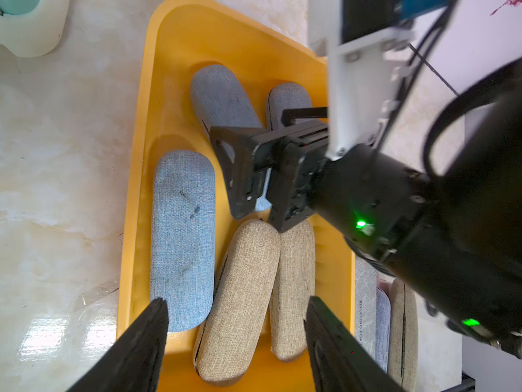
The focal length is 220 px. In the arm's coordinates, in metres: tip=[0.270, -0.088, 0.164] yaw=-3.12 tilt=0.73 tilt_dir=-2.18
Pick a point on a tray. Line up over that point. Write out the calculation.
Tray: at (135, 203)
Spot straight below the gripper: (173, 262)
Gap right in the image ≈ -0.035 m
Gap up in the image ≈ 0.047 m
Image right, in the arm's axes = (cos(yaw), sin(yaw)) = (cos(-3.12), sin(-3.12)) = (-1.000, -0.022)
Image up, in the arm's axes = (-sin(yaw), cos(yaw)) = (0.022, -1.000)
Move = gap right * image right + gap up * image up = -0.035 * (-1.000, -0.022) + 0.047 * (0.022, -1.000) = (0.036, -0.046) m
Goal = tip + move = (0.270, -0.088) + (0.036, -0.046) = (0.306, -0.134) m
Length of the move = sqrt(0.036^2 + (-0.046)^2) = 0.058 m
Lined up before moving (within 0.02 m)? 0.058 >= 0.02, so no
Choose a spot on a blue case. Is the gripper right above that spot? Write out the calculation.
Blue case: at (182, 237)
Spot straight below the gripper: (173, 262)
Gap right in the image ≈ 0.007 m
Gap up in the image ≈ 0.020 m
Image right, in the arm's axes = (cos(yaw), sin(yaw)) = (cos(-3.12), sin(-3.12)) = (-1.000, -0.022)
Image up, in the arm's axes = (-sin(yaw), cos(yaw)) = (0.022, -1.000)
Move = gap right * image right + gap up * image up = 0.007 * (-1.000, -0.022) + 0.020 * (0.022, -1.000) = (-0.007, -0.020) m
Goal = tip + move = (0.270, -0.088) + (-0.007, -0.020) = (0.263, -0.108) m
Length of the move = sqrt((-0.007)^2 + (-0.020)^2) = 0.021 m
Lined up (within 0.02 m)? 0.021 >= 0.02, so no
